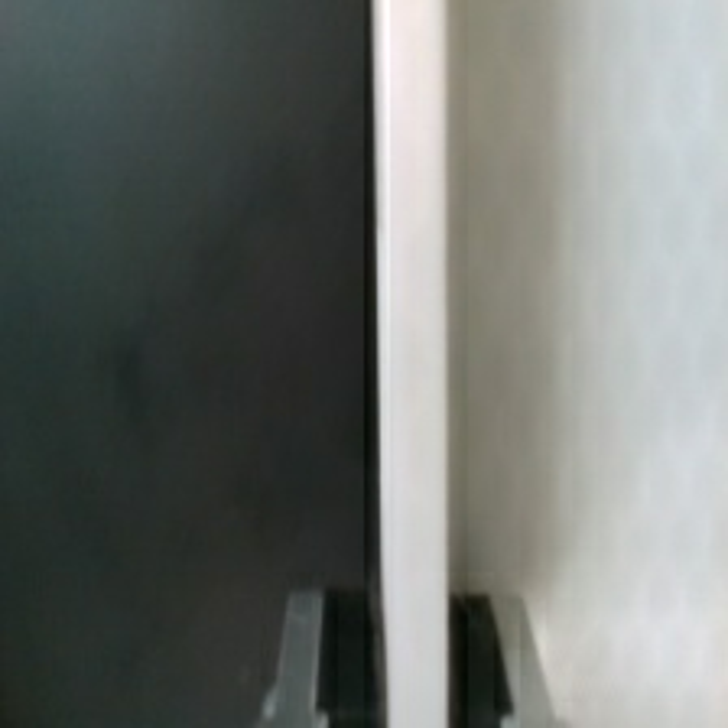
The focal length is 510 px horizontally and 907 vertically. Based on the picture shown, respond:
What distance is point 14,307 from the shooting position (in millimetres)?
118
